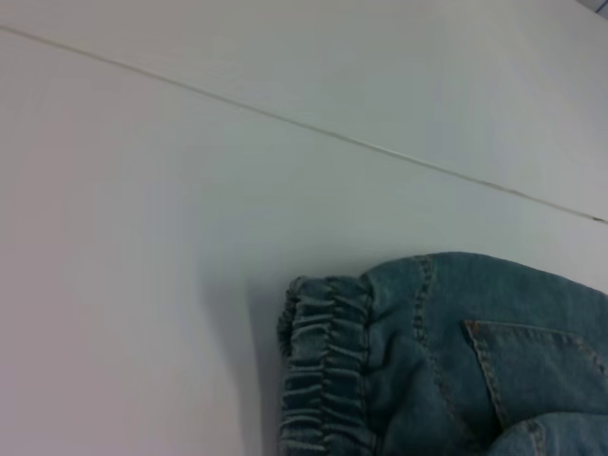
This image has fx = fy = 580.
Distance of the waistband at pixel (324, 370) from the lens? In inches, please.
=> 9.5 in
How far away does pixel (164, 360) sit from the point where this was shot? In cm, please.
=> 22.4 cm
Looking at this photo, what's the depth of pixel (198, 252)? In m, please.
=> 0.262 m
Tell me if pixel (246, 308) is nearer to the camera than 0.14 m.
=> Nope
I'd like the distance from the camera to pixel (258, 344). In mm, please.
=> 250 mm
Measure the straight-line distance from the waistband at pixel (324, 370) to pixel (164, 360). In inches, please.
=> 2.6 in
